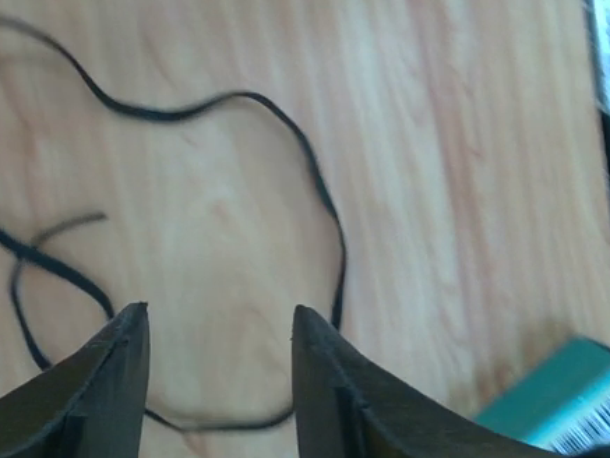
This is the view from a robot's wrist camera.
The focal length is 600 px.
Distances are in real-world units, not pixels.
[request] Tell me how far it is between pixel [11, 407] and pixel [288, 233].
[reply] That's roughly 0.20 m.
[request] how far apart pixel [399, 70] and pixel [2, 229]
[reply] Roughly 0.19 m in a straight line.
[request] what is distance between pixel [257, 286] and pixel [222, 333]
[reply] Estimated: 0.03 m.
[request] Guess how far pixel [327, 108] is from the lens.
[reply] Around 0.27 m.
